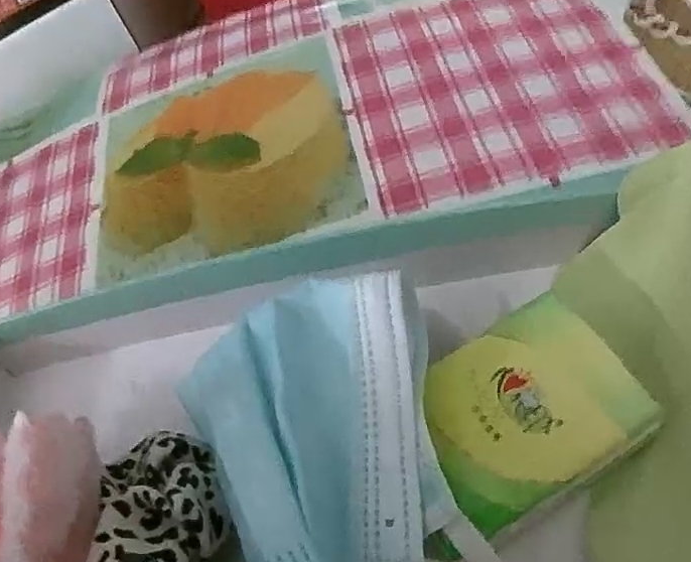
From where the picture was taken, the spot at (229, 499) is about 14 cm away.
From where the picture was taken, the spot at (153, 245) is about 24 cm away.
From where the picture was taken, the spot at (643, 314) is about 15 cm away.
From where the picture was taken, the spot at (666, 342) is about 15 cm away.
From where the picture was taken, the spot at (397, 309) is about 15 cm away.
From where the picture was taken, the spot at (568, 521) is about 15 cm away.
